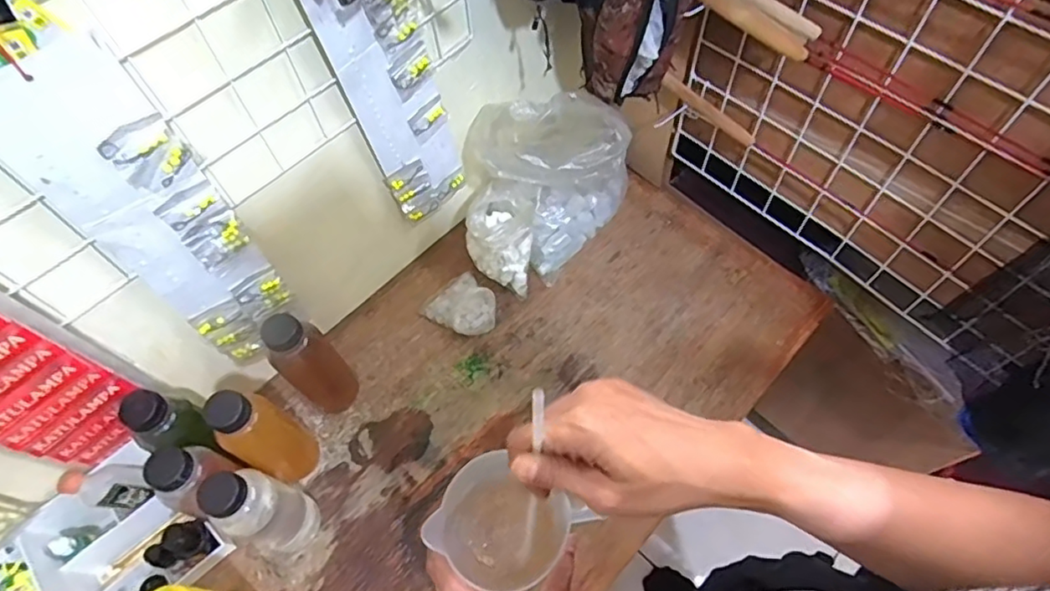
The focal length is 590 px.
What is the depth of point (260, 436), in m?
0.625
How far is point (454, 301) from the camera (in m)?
0.807
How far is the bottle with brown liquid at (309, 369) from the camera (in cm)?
70.2
